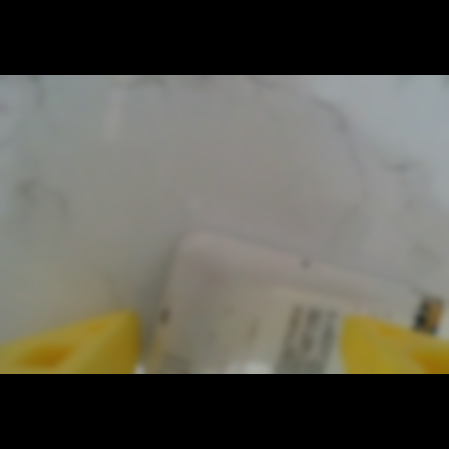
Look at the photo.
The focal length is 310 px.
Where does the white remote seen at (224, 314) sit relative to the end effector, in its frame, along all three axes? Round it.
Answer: Move the gripper 0 centimetres to the left, 1 centimetre up and 0 centimetres back.
